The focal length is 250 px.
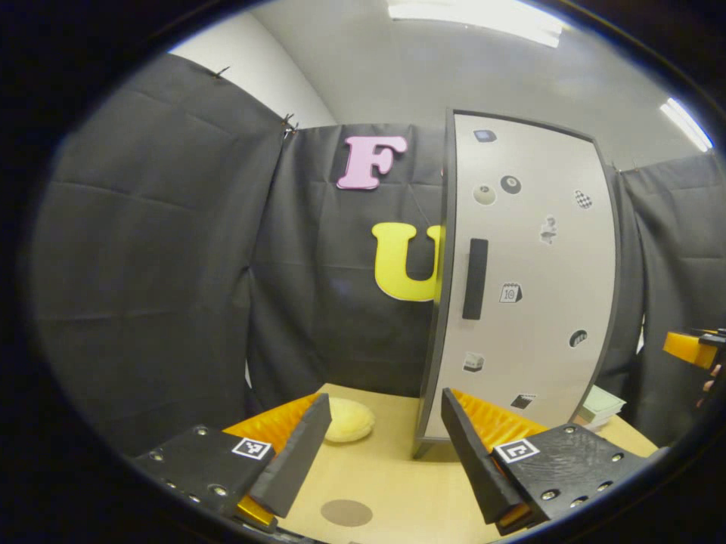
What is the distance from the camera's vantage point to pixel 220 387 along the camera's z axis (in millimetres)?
801

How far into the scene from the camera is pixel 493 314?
36.9 centimetres

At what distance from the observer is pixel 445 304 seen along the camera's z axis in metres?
0.401

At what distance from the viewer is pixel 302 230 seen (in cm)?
93.7

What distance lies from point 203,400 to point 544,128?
4.969 ft

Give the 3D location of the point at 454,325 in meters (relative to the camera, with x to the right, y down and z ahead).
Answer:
(0.158, 0.106, 0.391)

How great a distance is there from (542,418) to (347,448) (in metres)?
0.497

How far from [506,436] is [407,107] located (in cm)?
237.5

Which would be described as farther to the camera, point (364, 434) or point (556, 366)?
point (364, 434)

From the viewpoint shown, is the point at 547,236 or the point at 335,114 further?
the point at 335,114

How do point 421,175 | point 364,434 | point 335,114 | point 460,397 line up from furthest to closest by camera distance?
1. point 335,114
2. point 421,175
3. point 364,434
4. point 460,397

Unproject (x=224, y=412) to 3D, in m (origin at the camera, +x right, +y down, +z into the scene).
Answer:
(-0.654, 0.700, 0.778)

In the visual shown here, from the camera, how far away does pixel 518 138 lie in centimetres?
35.6

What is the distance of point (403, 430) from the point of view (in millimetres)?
577

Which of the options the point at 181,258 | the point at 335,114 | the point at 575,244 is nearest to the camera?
the point at 575,244

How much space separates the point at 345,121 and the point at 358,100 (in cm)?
33.2

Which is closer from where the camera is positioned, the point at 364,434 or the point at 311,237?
the point at 364,434

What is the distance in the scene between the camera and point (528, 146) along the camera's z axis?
0.349 m

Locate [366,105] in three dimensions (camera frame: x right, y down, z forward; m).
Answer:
(-0.025, -1.793, 1.774)

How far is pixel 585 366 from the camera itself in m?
0.291

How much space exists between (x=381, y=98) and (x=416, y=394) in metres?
2.520

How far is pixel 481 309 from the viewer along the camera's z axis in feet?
1.225

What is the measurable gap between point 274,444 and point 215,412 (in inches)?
43.06
